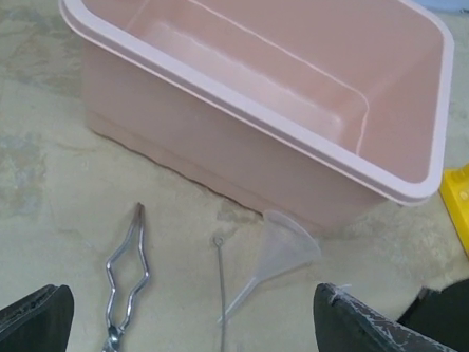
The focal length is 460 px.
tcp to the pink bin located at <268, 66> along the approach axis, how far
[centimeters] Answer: 37.2 cm
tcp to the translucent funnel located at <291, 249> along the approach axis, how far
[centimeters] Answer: 18.3 cm
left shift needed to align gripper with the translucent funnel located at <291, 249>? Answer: no
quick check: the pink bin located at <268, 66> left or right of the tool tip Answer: right
